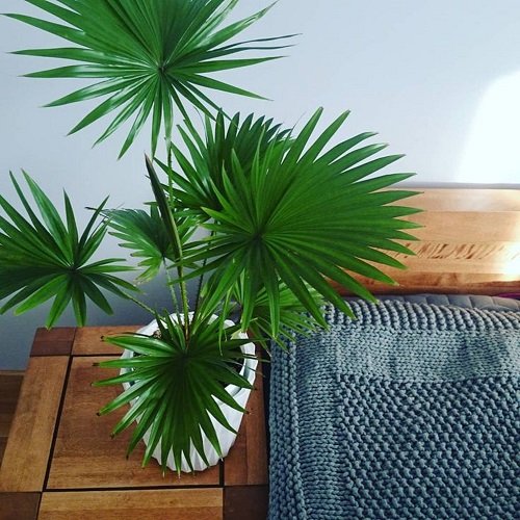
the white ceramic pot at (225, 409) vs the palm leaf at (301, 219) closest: the palm leaf
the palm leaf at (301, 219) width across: 0.3 metres
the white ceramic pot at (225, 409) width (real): 0.2 metres
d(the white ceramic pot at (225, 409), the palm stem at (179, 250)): 0.3 metres
